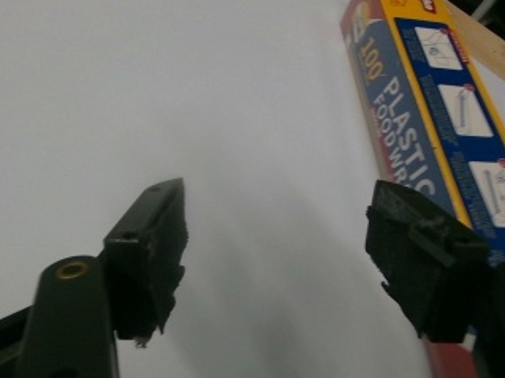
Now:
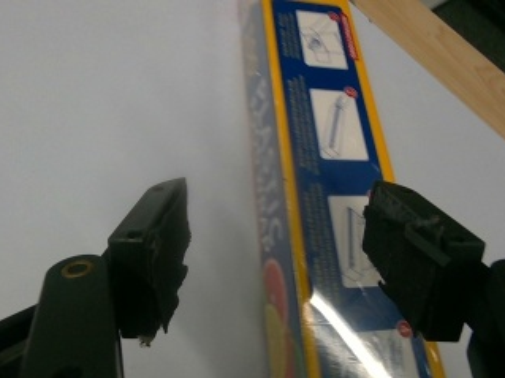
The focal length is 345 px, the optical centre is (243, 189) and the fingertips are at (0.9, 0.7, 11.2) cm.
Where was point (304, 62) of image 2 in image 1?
[429, 64]
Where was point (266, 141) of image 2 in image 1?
[403, 124]
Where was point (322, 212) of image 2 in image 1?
[466, 172]
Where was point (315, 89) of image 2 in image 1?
[442, 84]
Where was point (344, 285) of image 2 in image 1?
[494, 224]
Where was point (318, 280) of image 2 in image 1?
[476, 219]
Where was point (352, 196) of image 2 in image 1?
[486, 162]
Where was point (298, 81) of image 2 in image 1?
[428, 78]
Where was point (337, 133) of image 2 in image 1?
[465, 116]
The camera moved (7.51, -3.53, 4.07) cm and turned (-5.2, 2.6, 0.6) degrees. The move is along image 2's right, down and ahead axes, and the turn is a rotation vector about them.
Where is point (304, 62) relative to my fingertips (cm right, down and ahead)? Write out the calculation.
Same point in image 1: (429, 64)
Lens distortion: small
Without the rotation = (429, 64) rotated by (5.2, -2.6, -0.6) degrees = (414, 29)
Shift in x = 414 − 304 = 110 px
Pixels from centre = 414 − 243 = 171 px
Depth = (focal length × move right − pixels from centre × move ahead) ÷ shift = (345 × 7.51 − 171 × 4.07) ÷ 110 = (2590.95 − 695.97) ÷ 110 = 1894.98 ÷ 110 = 17.2 cm
Right of the camera = (x − centre x) × depth ÷ focal length = (304 − 243) × 17.2 ÷ 345 = 3.0 cm
Down from the camera = (y − centre y) × depth ÷ focal length = (62 − 189) × 17.2 ÷ 345 = -6.3 cm
From the fingertips = (right, down, depth) − fingertips = (3.0, -6.3, 17.2) − (0.9, 0.7, 11.2) = (2.1, -7.0, 6.0) cm
Would the fingertips close on that exact spot? no
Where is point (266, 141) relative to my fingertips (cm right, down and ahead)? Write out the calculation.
Same point in image 1: (403, 124)
Lens distortion: small
Without the rotation = (403, 124) rotated by (5.2, -2.6, -0.6) degrees = (387, 91)
Shift in x = 387 − 266 = 121 px
Pixels from centre = 387 − 243 = 144 px
Depth = (focal length × move right − pixels from centre × move ahead) ÷ shift = (345 × 7.51 − 144 × 4.07) ÷ 121 = (2590.95 − 586.08) ÷ 121 = 2004.87 ÷ 121 = 16.6 cm
Right of the camera = (x − centre x) × depth ÷ focal length = (266 − 243) × 16.6 ÷ 345 = 1.1 cm
Down from the camera = (y − centre y) × depth ÷ focal length = (141 − 189) × 16.6 ÷ 345 = -2.3 cm
From the fingertips = (right, down, depth) − fingertips = (1.1, -2.3, 16.6) − (0.9, 0.7, 11.2) = (0.2, -3.0, 5.4) cm
Would the fingertips close on that exact spot? no
